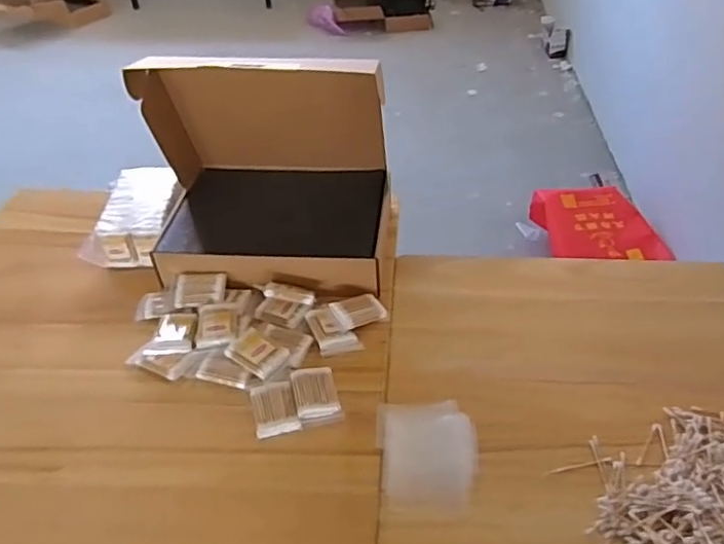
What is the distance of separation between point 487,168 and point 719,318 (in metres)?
1.203

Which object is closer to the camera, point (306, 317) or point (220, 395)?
point (220, 395)

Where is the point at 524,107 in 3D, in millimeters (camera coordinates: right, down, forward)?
(634, -637, 2263)

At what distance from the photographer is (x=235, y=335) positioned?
87.1 cm

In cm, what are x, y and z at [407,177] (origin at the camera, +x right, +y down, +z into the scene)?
(15.1, -30.5, 190.5)

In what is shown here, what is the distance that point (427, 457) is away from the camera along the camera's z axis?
73.8 centimetres

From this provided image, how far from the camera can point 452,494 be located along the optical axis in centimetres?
70.3

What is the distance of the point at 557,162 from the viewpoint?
6.534ft

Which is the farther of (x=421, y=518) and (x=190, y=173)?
(x=190, y=173)

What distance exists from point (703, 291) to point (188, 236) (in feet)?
2.644

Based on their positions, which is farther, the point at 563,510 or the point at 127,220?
the point at 127,220

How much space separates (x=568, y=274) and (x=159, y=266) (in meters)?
0.672

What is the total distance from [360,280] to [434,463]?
31.0 cm

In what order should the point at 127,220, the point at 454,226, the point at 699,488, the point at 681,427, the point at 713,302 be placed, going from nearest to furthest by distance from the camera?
the point at 699,488, the point at 681,427, the point at 713,302, the point at 127,220, the point at 454,226

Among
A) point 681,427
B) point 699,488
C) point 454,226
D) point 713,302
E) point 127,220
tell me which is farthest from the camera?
point 454,226

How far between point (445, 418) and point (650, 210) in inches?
77.46

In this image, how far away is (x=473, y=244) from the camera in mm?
1824

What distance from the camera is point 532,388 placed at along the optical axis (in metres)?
0.850

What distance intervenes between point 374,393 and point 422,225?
3.688ft

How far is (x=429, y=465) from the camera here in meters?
0.730

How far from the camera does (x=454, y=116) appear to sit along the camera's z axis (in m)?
2.243

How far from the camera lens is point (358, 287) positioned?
932 mm

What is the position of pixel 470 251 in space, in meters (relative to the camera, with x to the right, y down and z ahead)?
(0.342, -0.065, 1.829)
